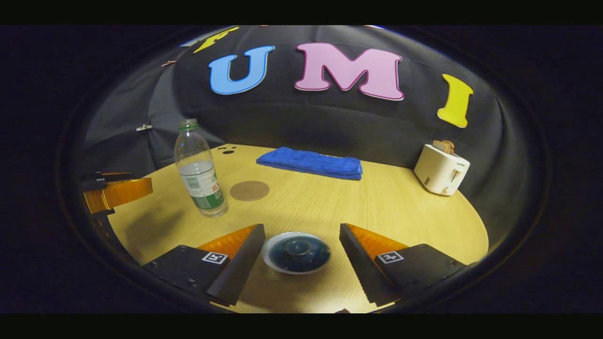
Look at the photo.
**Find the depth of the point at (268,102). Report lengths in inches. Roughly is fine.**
21

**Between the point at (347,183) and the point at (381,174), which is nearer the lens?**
point at (347,183)

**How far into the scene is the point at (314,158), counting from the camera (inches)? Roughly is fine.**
22

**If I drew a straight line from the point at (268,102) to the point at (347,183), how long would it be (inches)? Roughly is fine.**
18

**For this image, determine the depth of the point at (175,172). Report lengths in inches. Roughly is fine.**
18

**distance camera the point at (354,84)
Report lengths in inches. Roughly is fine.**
17

